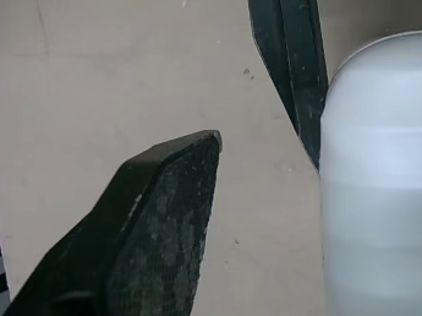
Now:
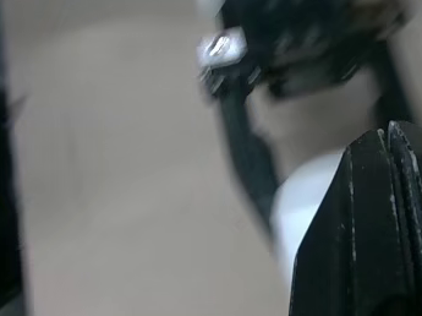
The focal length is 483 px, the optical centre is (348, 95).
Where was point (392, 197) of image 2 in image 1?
on the gripper
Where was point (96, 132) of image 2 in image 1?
out of view
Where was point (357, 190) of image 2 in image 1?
on the gripper
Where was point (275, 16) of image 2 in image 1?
out of view
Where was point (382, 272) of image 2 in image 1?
on the gripper
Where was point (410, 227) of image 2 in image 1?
on the gripper
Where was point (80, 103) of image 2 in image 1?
out of view
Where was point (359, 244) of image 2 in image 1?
on the gripper
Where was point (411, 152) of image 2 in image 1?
on the gripper
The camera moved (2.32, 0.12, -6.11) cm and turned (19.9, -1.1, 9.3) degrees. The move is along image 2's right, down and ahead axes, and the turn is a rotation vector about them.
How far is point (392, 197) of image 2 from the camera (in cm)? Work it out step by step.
In image 1: it moves with the camera, so can't triangulate
Depth ≈ 6.9 cm
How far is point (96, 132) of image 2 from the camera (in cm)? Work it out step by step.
In image 1: out of view, so can't triangulate
Depth ≈ 23.8 cm
